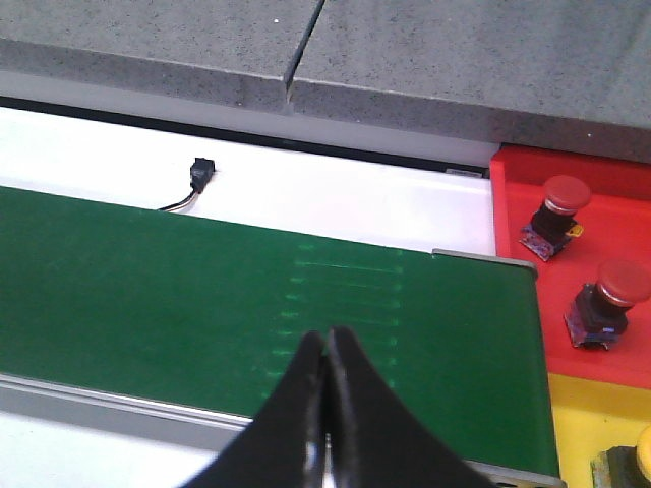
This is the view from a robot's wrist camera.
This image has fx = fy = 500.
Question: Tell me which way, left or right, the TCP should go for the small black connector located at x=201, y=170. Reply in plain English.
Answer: In this image, the small black connector located at x=201, y=170 sits on the gripper's left.

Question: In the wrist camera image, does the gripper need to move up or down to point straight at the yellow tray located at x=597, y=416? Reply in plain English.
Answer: In image space, the end effector points at the yellow tray after moving down.

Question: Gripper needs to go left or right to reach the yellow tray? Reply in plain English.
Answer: For alignment with the yellow tray, the direction of travel is right.

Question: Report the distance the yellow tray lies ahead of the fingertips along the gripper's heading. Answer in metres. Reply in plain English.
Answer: The yellow tray lies ahead of the gripper tips, along the gripper axis, by 0.21 m.

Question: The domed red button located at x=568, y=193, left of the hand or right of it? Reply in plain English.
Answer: To reach the domed red button located at x=568, y=193, the hand has to go right.

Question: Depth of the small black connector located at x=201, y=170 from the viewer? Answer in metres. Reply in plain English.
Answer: The estimated depth of the small black connector located at x=201, y=170 from the camera is 0.52 m.

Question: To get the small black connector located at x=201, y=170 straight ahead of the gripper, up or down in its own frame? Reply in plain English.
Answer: In gripper coordinates, the vertical direction toward the small black connector located at x=201, y=170 is down.

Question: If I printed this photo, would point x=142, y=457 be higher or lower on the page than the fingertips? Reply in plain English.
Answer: Point x=142, y=457 is lower in the photo.

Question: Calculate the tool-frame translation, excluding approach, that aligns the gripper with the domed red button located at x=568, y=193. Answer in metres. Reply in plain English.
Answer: The alignment correction needed for the domed red button located at x=568, y=193 in the gripper's own frame is 0.20 m right and 0.05 m down.

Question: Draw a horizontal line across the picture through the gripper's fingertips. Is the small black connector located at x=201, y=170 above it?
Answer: Yes.

